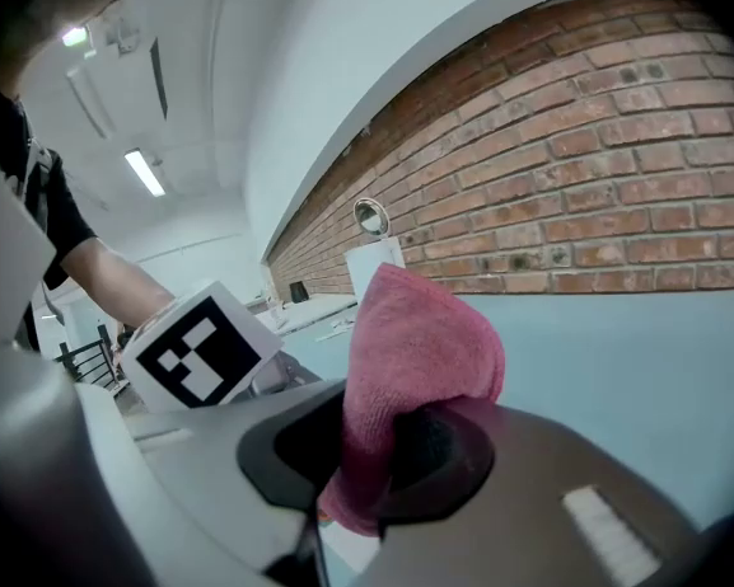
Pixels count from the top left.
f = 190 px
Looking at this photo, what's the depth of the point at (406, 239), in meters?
Approx. 0.648 m
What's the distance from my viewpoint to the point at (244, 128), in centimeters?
Approx. 159.0 cm
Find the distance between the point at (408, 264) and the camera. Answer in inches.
Approx. 26.7 in
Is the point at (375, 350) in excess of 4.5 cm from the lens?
Yes
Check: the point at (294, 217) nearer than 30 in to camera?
No
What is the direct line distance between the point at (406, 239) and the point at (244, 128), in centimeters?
Approx. 251.1 cm
